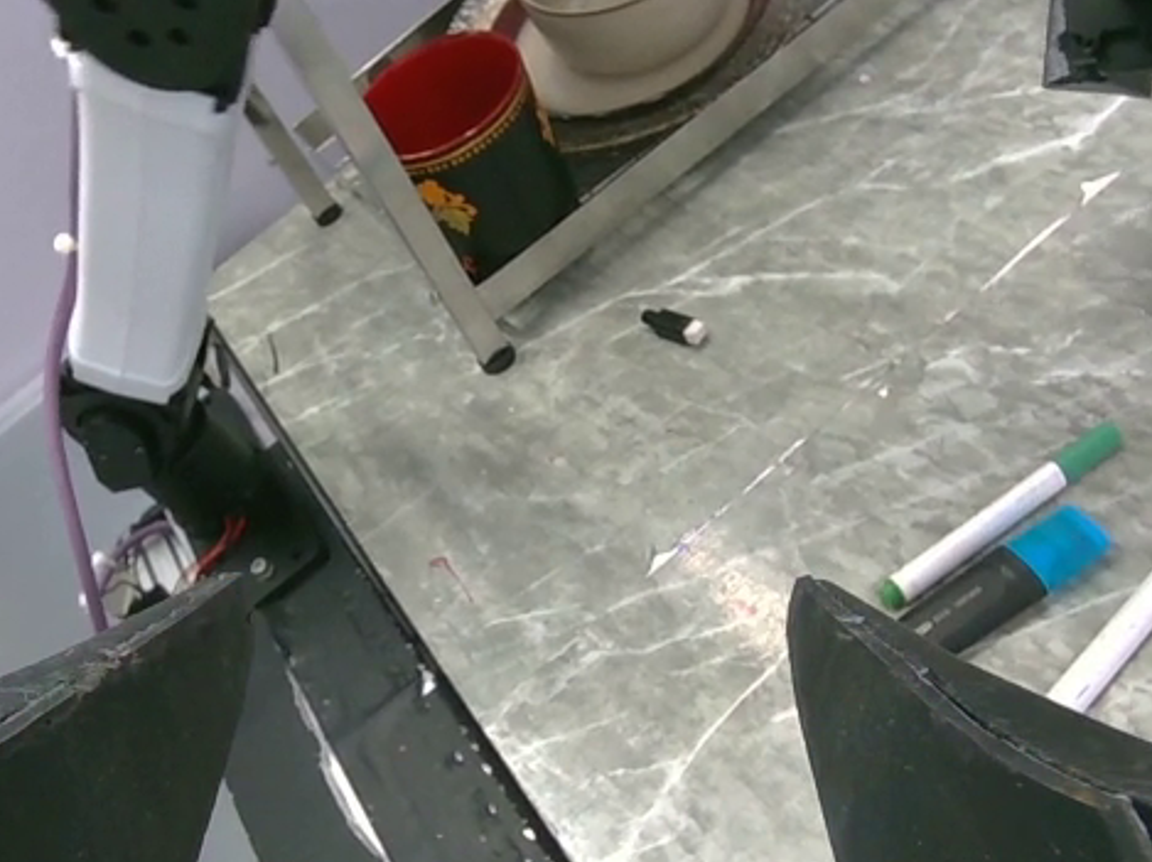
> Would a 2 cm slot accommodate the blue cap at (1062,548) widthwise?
No
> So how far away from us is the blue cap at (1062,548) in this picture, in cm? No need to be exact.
38 cm
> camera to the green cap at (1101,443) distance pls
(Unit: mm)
412 mm
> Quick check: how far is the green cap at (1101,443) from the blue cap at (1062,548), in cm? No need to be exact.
6 cm
